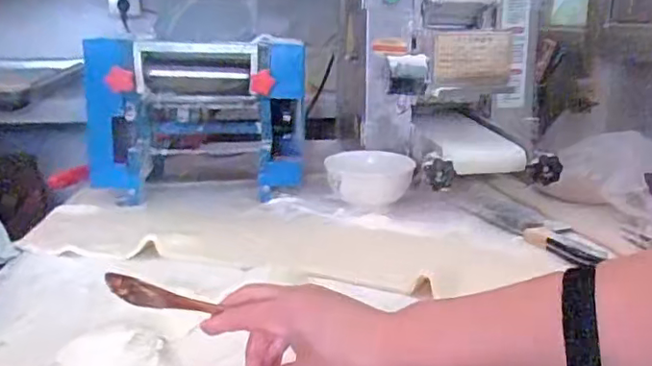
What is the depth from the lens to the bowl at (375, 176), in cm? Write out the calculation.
Opposite edges: (323, 166), (416, 166)
True size parallel to the image plane ~ 14.8 cm
Apparent size = 416 - 323 = 93 px
Focal length ~ 570 px
Distance from the camera = focal length * true size / apparent size = 570 * 14.8 / 93 = 90.7 cm
